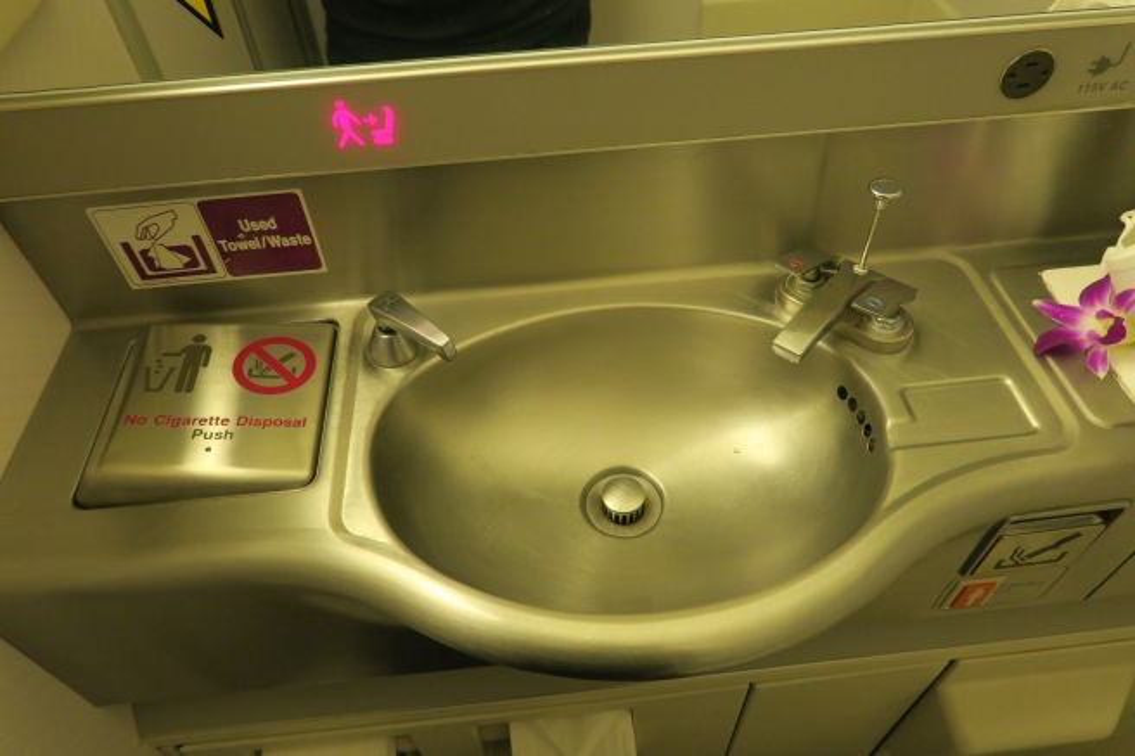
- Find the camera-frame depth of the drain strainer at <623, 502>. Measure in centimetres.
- approximately 50.9 centimetres
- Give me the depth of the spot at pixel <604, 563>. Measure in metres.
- approximately 0.499 metres
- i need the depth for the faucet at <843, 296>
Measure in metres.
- approximately 0.488 metres
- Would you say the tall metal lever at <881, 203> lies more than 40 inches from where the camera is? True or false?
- false
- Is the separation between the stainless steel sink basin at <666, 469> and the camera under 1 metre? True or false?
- true
